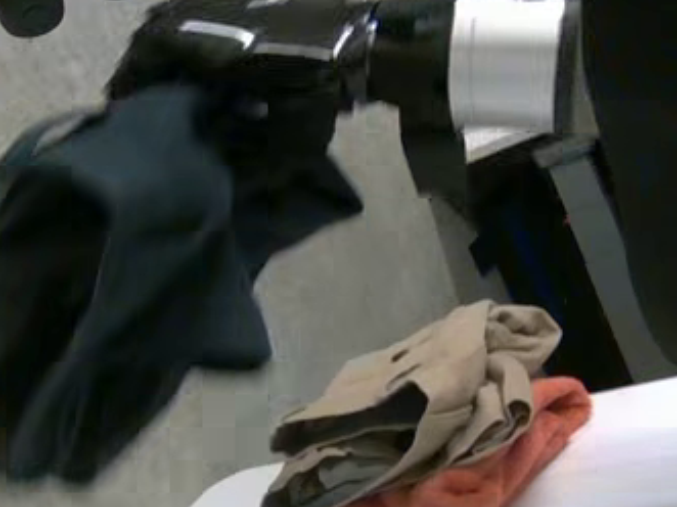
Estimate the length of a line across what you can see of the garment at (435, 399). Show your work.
Actual size ≈ 26.1 cm
Edges: (279, 476), (560, 339)
Size in pixels = √((560 − 279)² + (476 − 339)²) = 313 px
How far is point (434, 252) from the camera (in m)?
1.679
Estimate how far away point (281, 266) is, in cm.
120.2
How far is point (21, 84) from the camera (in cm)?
89.4
